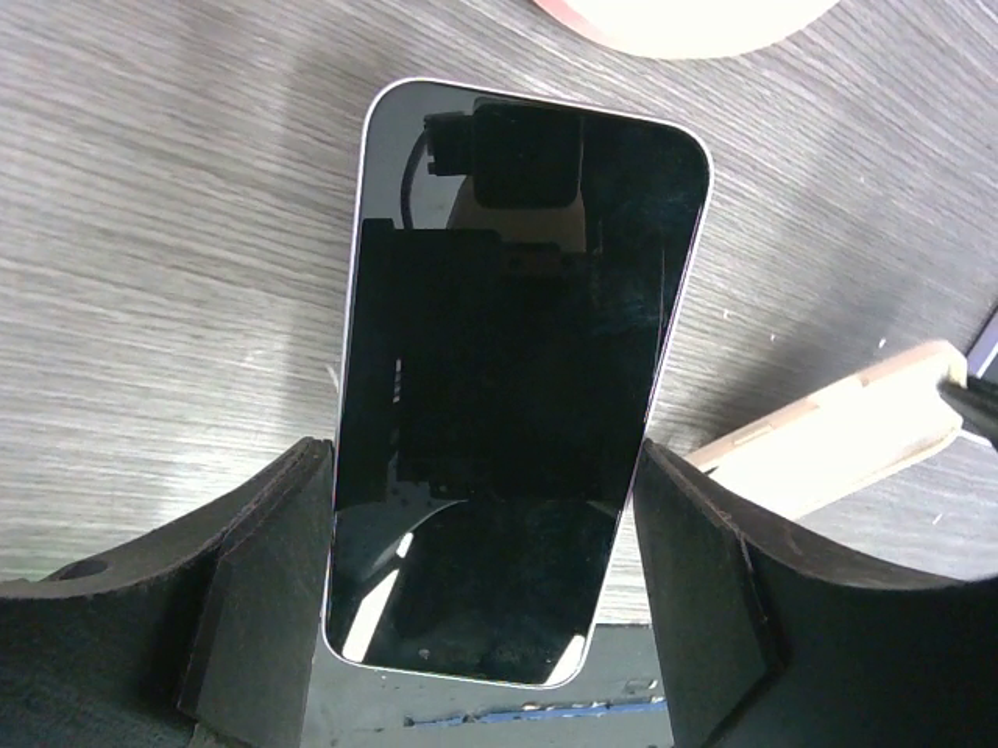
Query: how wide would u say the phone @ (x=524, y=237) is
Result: approx. 7.0 centimetres
